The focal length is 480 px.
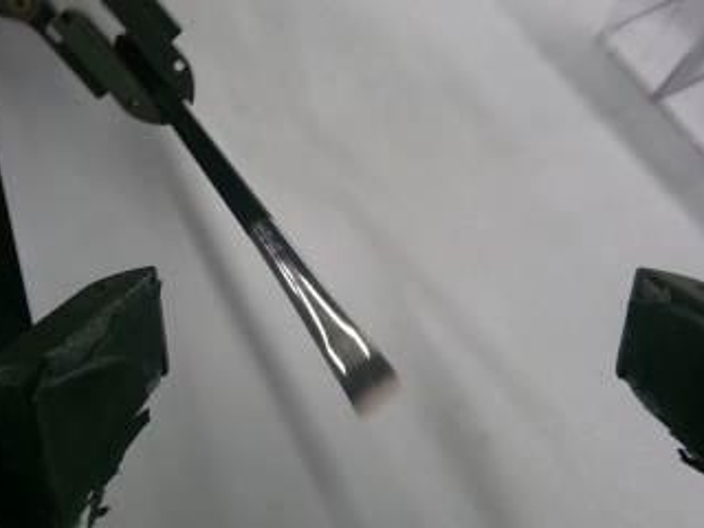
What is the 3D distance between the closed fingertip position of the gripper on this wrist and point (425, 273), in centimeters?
8.2

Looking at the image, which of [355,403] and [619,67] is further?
[619,67]

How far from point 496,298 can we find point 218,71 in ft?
0.555

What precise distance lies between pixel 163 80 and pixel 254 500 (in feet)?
0.472

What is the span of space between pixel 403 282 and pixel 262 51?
0.450 ft

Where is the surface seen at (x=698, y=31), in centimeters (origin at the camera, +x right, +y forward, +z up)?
(15.2, 21.1, 10.2)

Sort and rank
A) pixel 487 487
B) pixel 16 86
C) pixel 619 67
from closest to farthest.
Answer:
pixel 487 487 → pixel 619 67 → pixel 16 86

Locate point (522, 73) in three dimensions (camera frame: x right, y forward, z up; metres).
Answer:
(0.078, 0.219, 0.087)

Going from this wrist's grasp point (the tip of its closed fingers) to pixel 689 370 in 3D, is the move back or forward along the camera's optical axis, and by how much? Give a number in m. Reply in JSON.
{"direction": "back", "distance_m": 0.038}

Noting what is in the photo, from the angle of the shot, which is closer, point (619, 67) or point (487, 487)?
point (487, 487)

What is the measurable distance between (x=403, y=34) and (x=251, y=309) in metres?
0.152

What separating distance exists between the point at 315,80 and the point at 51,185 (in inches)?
5.22

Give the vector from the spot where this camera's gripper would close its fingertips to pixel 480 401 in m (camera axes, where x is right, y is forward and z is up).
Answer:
(0.040, 0.061, -0.043)

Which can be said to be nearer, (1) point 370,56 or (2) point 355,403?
(2) point 355,403

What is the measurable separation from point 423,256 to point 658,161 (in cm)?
10.7

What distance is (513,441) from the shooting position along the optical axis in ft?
0.553

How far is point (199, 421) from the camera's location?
0.179 meters

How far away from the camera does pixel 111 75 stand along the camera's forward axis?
139mm

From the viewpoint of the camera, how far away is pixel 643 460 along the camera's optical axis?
163 millimetres

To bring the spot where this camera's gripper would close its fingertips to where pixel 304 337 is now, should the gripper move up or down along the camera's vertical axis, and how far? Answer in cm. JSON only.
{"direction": "down", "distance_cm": 2.2}

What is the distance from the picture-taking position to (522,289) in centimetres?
18.6

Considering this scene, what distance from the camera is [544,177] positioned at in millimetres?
201

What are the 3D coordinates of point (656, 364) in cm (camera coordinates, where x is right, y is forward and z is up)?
(5.1, 8.1, -1.7)

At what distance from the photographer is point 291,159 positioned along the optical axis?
214 millimetres

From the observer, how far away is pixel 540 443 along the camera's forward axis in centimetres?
16.7

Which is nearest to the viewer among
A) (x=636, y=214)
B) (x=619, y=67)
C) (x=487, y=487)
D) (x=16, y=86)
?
(x=487, y=487)

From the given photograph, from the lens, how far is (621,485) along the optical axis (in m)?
0.161
